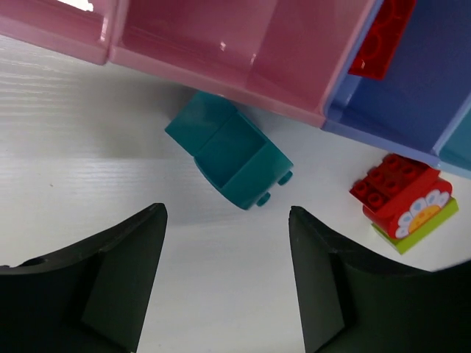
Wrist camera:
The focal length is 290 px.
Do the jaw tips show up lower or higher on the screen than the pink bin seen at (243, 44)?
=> lower
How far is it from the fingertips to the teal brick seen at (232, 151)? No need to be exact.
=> around 35 mm
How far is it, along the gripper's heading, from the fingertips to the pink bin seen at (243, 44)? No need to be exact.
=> around 71 mm
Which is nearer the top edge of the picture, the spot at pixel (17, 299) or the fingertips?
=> the fingertips
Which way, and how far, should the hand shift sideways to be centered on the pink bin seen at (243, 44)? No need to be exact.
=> right 10 mm
